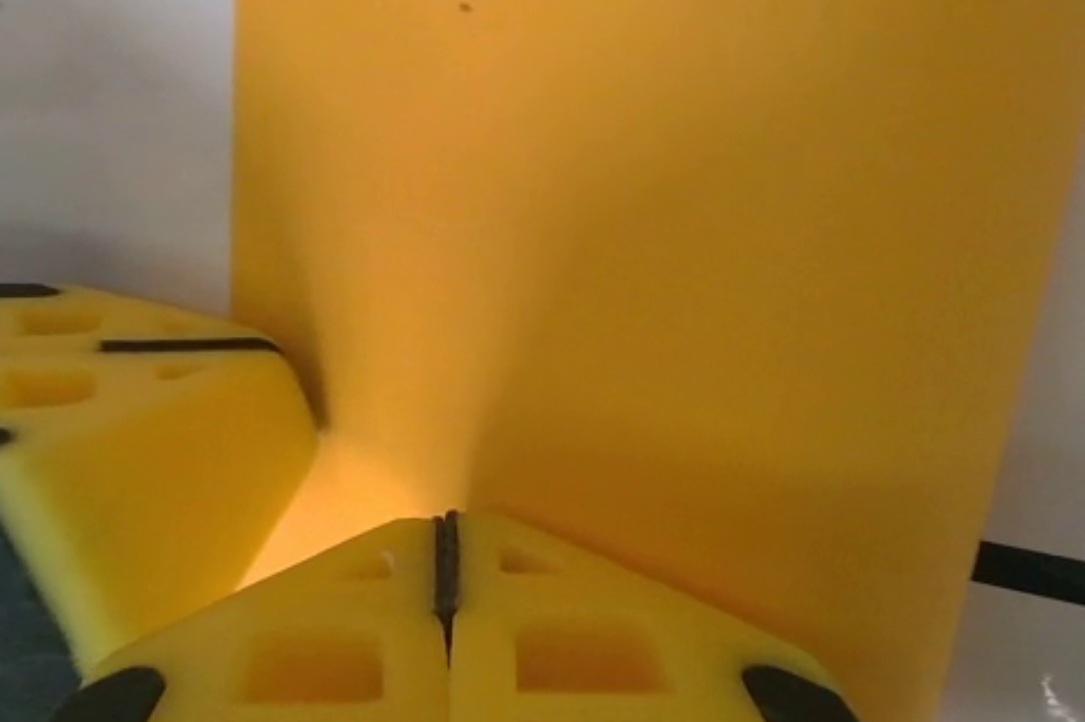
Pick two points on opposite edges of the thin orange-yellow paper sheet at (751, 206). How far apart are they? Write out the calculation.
Physical size ≈ 8.8 cm
Opposite edges: (238, 199), (1058, 211)
Apparent size = √((1058 − 238)² + (211 − 199)²) = 820 px
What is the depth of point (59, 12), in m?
0.133
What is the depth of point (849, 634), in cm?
8.5
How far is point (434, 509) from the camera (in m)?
0.109
